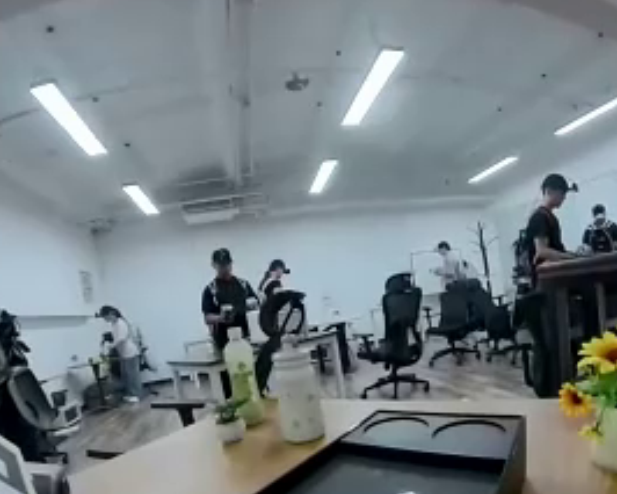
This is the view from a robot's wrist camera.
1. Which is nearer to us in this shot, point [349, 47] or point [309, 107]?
Point [349, 47]
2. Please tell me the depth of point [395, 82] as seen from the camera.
4.2 metres
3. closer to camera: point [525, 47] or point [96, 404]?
Point [525, 47]
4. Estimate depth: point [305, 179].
6.0 metres
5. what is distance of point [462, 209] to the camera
5.7 metres
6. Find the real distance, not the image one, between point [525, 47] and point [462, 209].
2.8 metres
